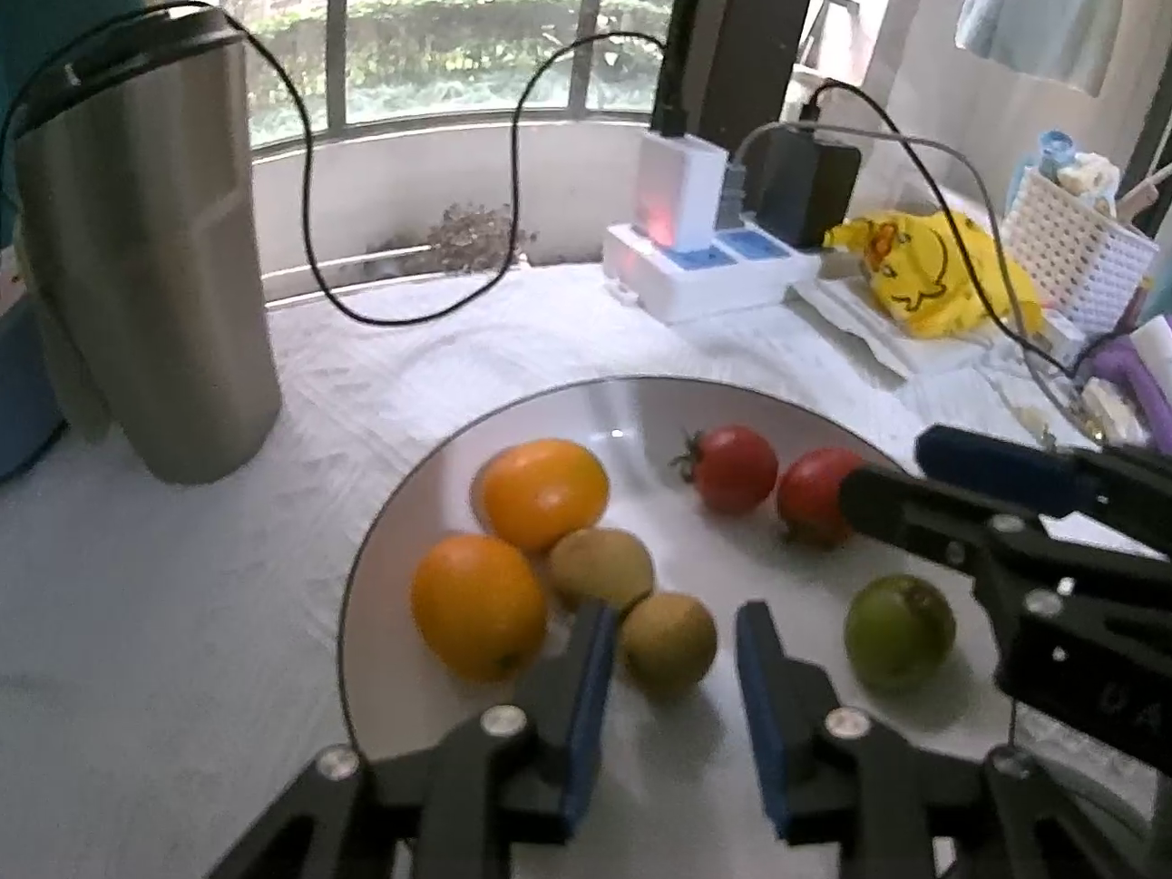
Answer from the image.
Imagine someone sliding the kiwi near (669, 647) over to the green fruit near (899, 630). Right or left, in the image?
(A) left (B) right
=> B
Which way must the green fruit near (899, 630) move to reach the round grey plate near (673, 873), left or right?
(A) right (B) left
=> B
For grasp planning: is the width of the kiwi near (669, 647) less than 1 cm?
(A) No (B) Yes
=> A
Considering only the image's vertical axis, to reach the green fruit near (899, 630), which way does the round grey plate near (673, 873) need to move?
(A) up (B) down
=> A
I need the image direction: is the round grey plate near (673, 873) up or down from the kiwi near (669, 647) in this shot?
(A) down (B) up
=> A
